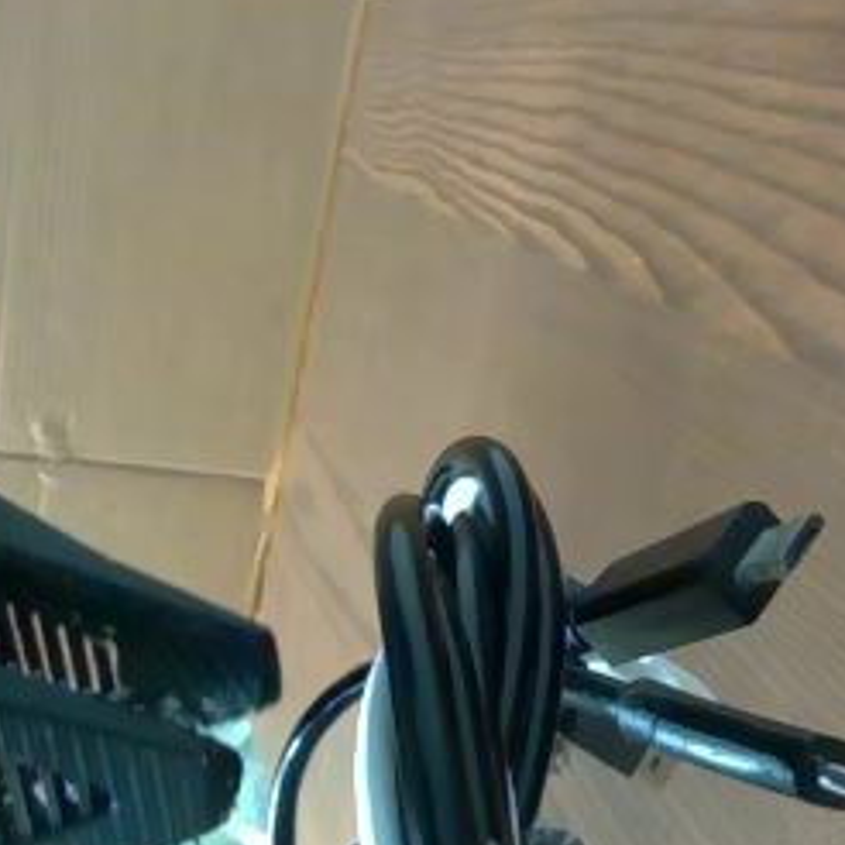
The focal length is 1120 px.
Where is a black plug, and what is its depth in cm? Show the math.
Position in the image: (688, 592)
Edge pixels: (681, 535), (722, 629)
Size in pixels = √((722 - 681)² + (629 - 535)²) = 103 px
True size ≈ 1.3 cm
Distance from the camera = focal length · true size / size in pixels = 1120 · 1.3 / 103 = 14.1 cm
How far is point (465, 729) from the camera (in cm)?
8.9
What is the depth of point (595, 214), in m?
0.413
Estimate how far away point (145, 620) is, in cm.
18.5
